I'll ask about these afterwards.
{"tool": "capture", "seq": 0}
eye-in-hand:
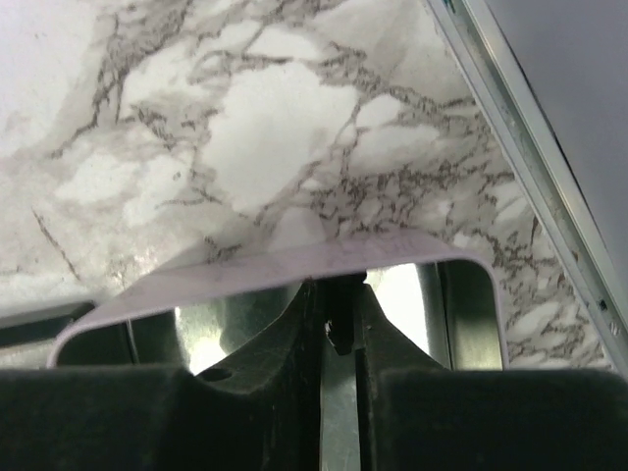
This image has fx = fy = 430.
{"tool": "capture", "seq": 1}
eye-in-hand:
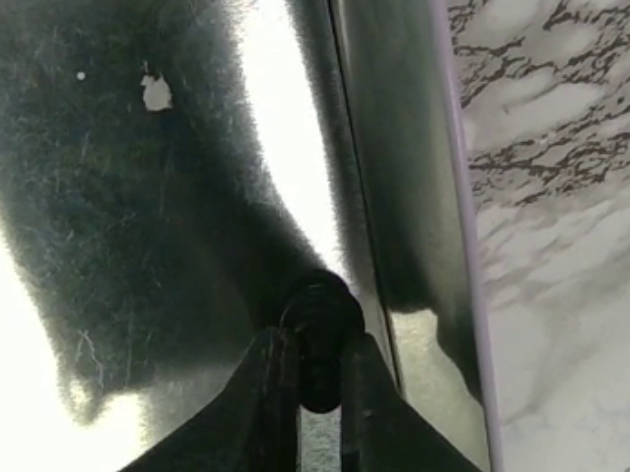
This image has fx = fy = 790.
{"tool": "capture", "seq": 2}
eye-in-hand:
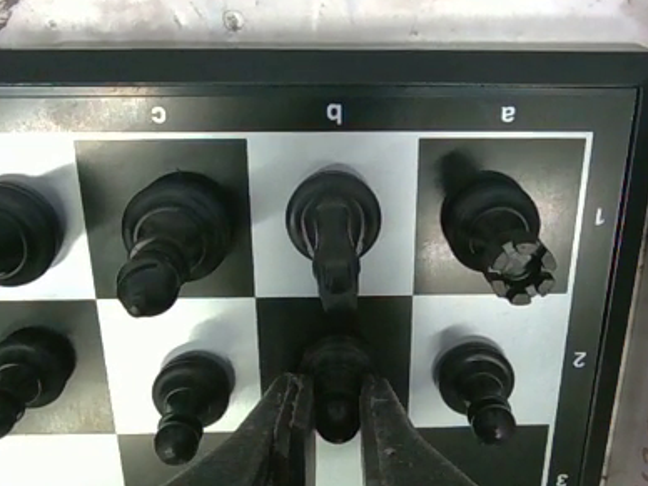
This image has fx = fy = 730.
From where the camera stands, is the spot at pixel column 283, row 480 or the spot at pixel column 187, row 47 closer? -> The spot at pixel column 283, row 480.
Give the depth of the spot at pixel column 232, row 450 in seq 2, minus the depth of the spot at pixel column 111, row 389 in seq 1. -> -5 centimeters.
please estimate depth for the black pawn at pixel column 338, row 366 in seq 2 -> 14 centimeters.
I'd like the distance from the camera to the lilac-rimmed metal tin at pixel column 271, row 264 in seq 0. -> 15 centimeters.
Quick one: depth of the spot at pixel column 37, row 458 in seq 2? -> 16 centimeters.
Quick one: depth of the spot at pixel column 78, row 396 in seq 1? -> 15 centimeters.
